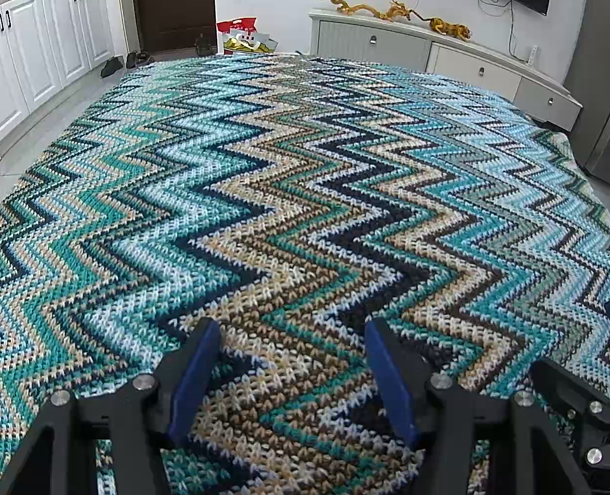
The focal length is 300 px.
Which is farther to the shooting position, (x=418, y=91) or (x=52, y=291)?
(x=418, y=91)

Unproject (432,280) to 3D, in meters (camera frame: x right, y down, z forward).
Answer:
(0.064, 0.016, 0.141)

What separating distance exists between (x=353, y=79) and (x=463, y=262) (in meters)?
0.25

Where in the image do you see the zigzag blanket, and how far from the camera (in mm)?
(297, 187), 177 mm

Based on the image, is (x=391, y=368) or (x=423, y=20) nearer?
(x=391, y=368)

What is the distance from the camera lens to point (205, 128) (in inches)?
8.61

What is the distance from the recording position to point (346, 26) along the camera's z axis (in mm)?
1187

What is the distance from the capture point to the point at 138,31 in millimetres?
1861

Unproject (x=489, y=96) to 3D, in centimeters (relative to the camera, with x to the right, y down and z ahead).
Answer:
(26.9, -21.5, 33.6)

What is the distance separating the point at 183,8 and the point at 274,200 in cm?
268.2

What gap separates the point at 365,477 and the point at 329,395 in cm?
3.6

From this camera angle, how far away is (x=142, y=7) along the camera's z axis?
169.2 centimetres

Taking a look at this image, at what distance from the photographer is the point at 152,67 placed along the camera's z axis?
337 mm

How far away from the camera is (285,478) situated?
0.273ft

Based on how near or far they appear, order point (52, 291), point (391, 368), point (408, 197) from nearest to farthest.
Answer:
point (391, 368)
point (52, 291)
point (408, 197)

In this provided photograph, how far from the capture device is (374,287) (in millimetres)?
137

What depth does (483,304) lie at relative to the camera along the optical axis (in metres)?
0.13

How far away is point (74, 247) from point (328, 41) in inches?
60.74
